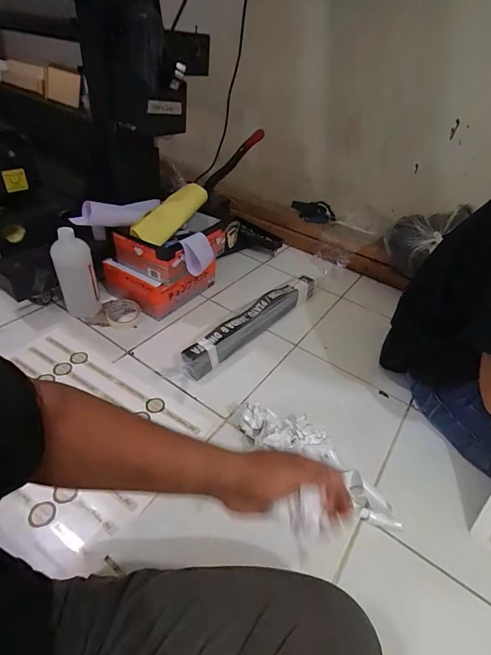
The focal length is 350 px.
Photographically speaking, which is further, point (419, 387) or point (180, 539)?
point (419, 387)

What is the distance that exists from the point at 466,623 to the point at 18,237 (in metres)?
1.141

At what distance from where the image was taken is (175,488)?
358 mm

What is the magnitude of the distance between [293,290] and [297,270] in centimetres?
22.1

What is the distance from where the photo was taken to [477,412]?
2.103ft

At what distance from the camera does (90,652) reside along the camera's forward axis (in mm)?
311

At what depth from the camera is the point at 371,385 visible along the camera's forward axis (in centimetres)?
83.5

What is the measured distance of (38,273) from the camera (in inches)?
33.10

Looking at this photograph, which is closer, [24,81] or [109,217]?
[109,217]

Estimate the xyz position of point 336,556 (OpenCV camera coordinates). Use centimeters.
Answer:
(14.1, 35.6, 53.6)

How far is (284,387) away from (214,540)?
34.9cm

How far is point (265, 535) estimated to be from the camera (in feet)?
1.771

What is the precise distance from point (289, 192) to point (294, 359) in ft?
4.201

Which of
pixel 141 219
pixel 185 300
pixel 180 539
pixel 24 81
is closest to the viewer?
pixel 180 539

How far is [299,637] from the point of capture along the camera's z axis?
1.077ft

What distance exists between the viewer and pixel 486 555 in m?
0.566

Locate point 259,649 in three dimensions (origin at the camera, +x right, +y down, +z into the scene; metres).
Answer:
(0.013, 0.300, 0.322)

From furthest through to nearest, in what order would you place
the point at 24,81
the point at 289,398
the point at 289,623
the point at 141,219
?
the point at 24,81
the point at 141,219
the point at 289,398
the point at 289,623

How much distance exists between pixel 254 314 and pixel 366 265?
0.527 metres

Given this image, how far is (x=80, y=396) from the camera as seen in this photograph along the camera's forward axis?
0.360 m

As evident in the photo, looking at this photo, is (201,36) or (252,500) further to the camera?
(201,36)

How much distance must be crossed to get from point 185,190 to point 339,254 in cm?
57.7

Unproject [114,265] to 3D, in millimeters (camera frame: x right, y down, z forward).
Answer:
(-348, -166, 921)
